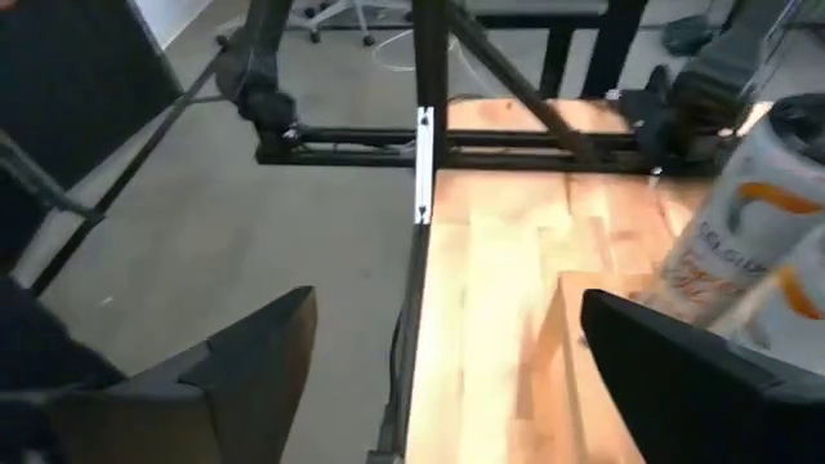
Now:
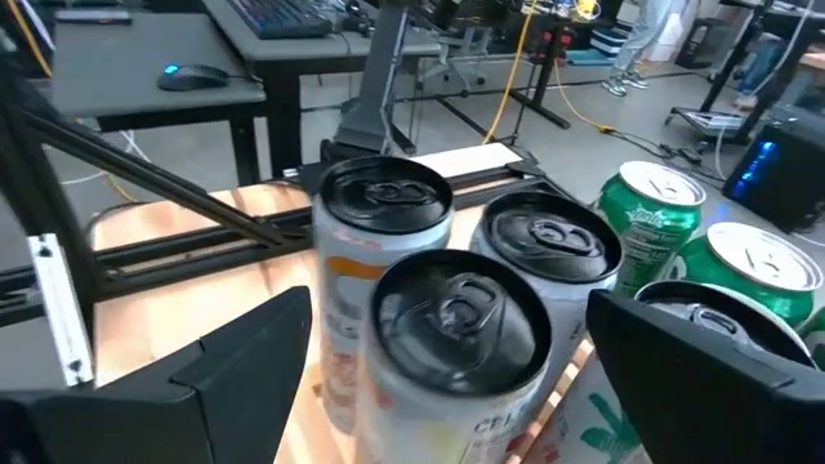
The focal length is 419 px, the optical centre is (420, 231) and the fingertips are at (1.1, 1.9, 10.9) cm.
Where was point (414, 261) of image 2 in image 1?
out of view
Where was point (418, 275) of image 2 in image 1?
out of view
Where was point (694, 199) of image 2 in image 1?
out of view
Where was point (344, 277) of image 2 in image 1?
[759, 205]
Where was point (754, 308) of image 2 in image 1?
out of view
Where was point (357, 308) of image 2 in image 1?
[753, 235]
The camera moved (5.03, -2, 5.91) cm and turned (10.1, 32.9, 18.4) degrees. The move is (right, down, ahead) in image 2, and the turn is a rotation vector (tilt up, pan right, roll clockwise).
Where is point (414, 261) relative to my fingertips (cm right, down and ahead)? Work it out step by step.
Match in image 1: out of view, so can't triangulate
Estimated depth: about 13.2 cm
Right of the camera = (x - centre x) * depth / focal length = (414 - 420) * 13.2 / 419 = -0.2 cm
Down from the camera = (y - centre y) * depth / focal length = (261 - 231) * 13.2 / 419 = 0.9 cm
From the fingertips = (right, down, depth) - fingertips = (-0.2, 0.9, 13.2) - (1.1, 1.9, 10.9) = (-1.3, -1.0, 2.3) cm
Between the fingers? no
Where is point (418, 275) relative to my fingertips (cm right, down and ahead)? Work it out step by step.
Match in image 1: out of view, so can't triangulate
Estimated depth: about 13.0 cm
Right of the camera = (x - centre x) * depth / focal length = (418 - 420) * 13.0 / 419 = -0.1 cm
Down from the camera = (y - centre y) * depth / focal length = (275 - 231) * 13.0 / 419 = 1.4 cm
From the fingertips = (right, down, depth) - fingertips = (-0.1, 1.4, 13.0) - (1.1, 1.9, 10.9) = (-1.2, -0.5, 2.1) cm
Between the fingers? no
